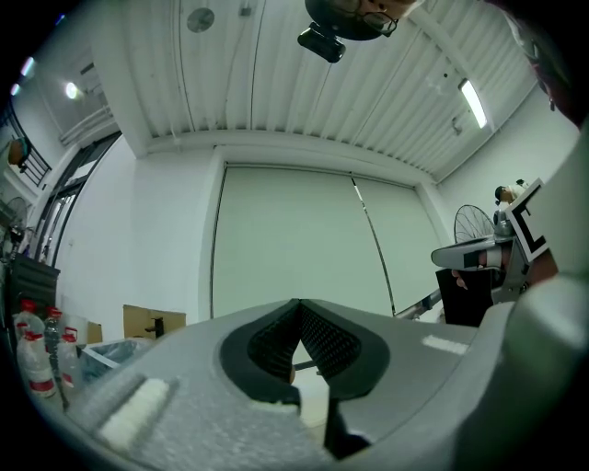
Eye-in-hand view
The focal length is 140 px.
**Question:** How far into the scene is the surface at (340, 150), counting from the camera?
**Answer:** About 1.69 metres

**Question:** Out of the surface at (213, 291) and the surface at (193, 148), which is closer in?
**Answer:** The surface at (213, 291)

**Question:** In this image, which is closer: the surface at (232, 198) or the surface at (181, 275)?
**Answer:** The surface at (181, 275)

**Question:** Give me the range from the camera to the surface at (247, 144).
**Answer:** About 1.42 metres

